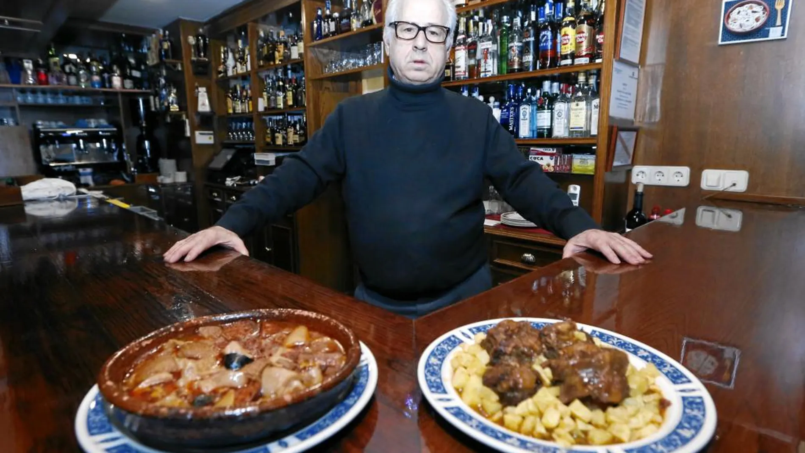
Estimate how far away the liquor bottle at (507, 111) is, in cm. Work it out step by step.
Opposite edges: (510, 83), (507, 130)
Actual size ~ 26.7 cm
Apparent size = sqrt((510 - 507)**2 + (130 - 83)**2) = 47 px
Focal length ~ 460 px
Distance = focal length * actual size / apparent size = 460 * 26.7 / 47 = 261.3 cm
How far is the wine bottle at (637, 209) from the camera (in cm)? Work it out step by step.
Opposite edges: (637, 183), (643, 224)
Actual size ~ 20.6 cm
Apparent size = sqrt((643 - 637)**2 + (224 - 183)**2) = 41 px
Distance = focal length * actual size / apparent size = 460 * 20.6 / 41 = 231.1 cm
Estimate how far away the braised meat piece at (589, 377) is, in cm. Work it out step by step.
Opposite edges: (549, 362), (629, 362)
Actual size ~ 9.2 cm
Apparent size = 629 - 549 = 80 px
Distance = focal length * actual size / apparent size = 460 * 9.2 / 80 = 52.9 cm
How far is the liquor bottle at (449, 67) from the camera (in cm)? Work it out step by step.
Opposite edges: (451, 50), (448, 81)
Actual size ~ 18.6 cm
Apparent size = sqrt((451 - 448)**2 + (81 - 50)**2) = 31 px
Distance = focal length * actual size / apparent size = 460 * 18.6 / 31 = 276.0 cm
